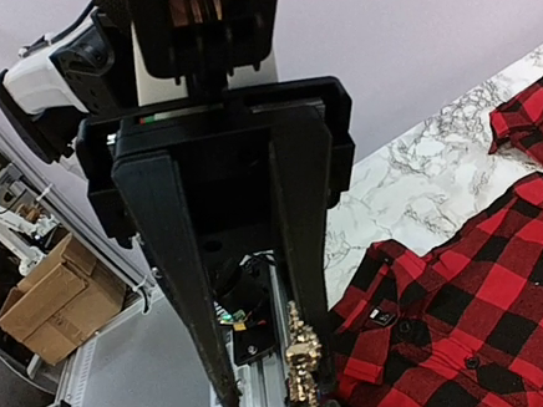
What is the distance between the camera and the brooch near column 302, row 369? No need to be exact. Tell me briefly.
Maybe 98 mm.

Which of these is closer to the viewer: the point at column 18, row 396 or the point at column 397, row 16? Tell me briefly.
The point at column 397, row 16.

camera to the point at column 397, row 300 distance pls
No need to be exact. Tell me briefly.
I'd say 434 mm.

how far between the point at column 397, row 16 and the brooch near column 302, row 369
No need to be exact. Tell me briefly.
Straight line: 644 mm.

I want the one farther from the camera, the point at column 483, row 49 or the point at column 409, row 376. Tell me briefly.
The more distant is the point at column 483, row 49.

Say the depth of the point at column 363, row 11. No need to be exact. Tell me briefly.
Around 602 mm.

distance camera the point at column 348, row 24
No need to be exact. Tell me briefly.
The camera is 611 mm from the point at column 348, row 24.

